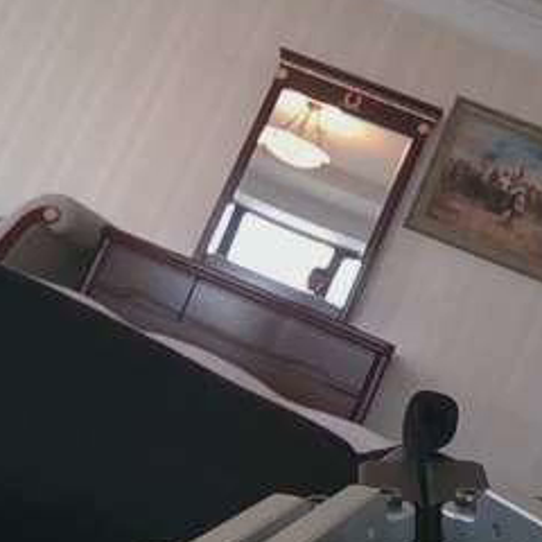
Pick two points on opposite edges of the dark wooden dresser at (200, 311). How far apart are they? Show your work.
Actual size ≈ 113.6 cm
Edges: (91, 265), (376, 386)
Size in the image = √((376 − 91)² + (386 − 265)²) = 310 px
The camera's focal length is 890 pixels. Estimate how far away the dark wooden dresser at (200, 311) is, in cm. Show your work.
Depth = focal length × actual size ÷ size in the image = 890 × 113.6 ÷ 310 = 326.1 cm
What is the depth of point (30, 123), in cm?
386.0
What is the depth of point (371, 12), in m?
3.889
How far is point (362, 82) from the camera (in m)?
3.757
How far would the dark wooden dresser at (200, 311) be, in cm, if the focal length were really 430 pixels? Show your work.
Depth = focal length × actual size ÷ size in the image = 430 × 113.6 ÷ 310 = 157.6 cm
